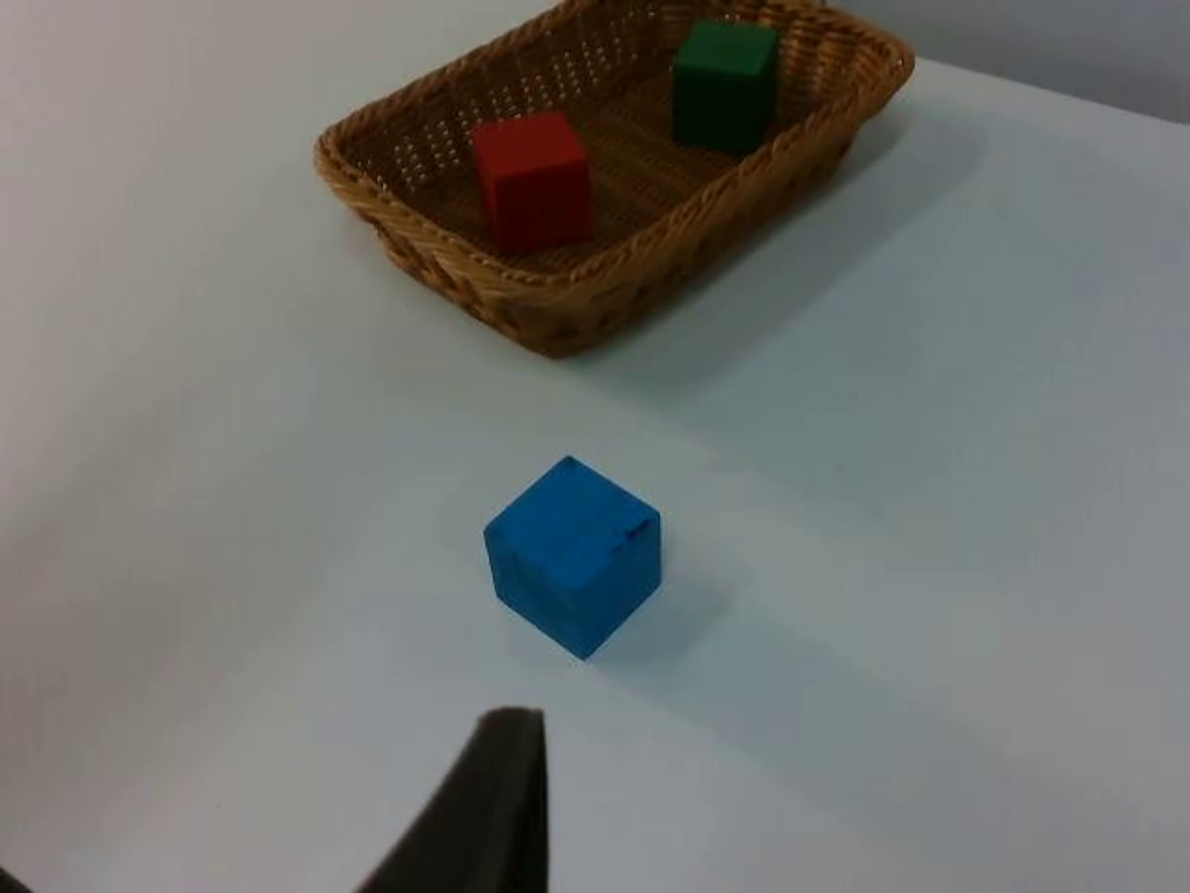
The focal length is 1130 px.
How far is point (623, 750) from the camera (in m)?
0.422
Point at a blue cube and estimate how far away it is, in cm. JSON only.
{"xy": [575, 555], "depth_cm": 42.0}
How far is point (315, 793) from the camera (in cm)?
41.8
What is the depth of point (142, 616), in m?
0.473
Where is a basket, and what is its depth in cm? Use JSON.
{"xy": [558, 296], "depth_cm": 49.3}
